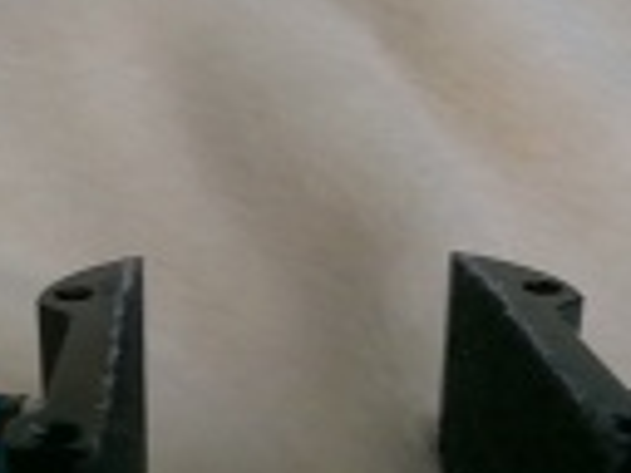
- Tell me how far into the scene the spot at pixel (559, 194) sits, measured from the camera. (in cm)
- 16 centimeters
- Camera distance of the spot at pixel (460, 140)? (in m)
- 0.16 meters
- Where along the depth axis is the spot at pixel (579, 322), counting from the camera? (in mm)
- 96 millimeters
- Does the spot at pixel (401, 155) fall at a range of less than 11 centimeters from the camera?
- no
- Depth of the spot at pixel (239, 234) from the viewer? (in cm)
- 15 centimeters
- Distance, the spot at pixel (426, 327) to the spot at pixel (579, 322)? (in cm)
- 5 centimeters
